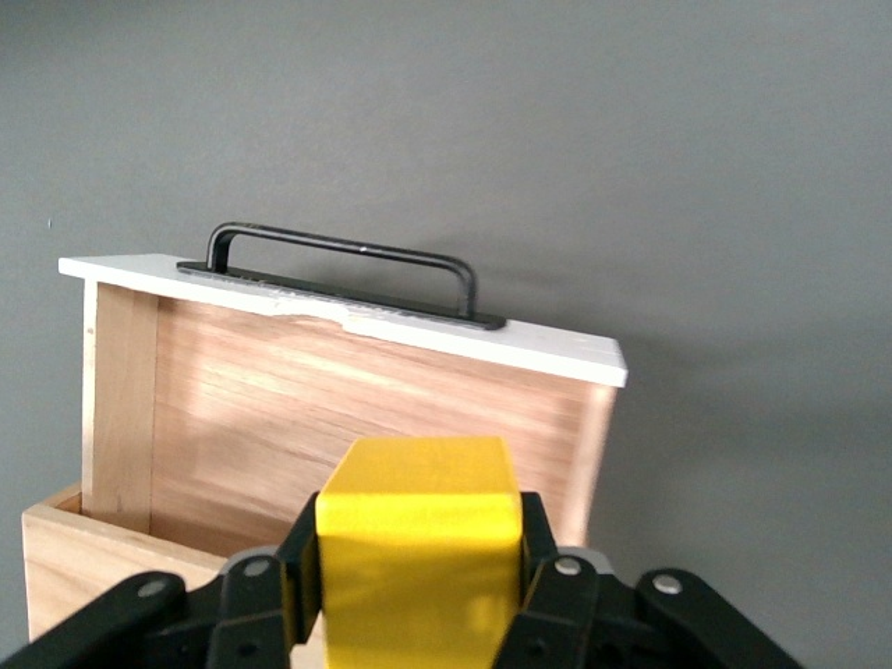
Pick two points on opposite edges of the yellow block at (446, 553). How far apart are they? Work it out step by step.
Actual size ≈ 4.7 cm
Edge pixels: (321, 553), (519, 553)
Apparent size = 519 − 321 = 198 px
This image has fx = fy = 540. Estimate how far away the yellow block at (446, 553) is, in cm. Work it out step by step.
Distance = focal length × actual size ÷ apparent size = 540 × 4.7 ÷ 198 = 12.8 cm
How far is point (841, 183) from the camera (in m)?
0.371
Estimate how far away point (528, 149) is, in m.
0.409
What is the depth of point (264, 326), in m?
0.357
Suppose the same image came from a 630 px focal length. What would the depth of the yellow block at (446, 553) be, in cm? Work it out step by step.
Distance = focal length × actual size ÷ apparent size = 630 × 4.7 ÷ 198 = 15.0 cm
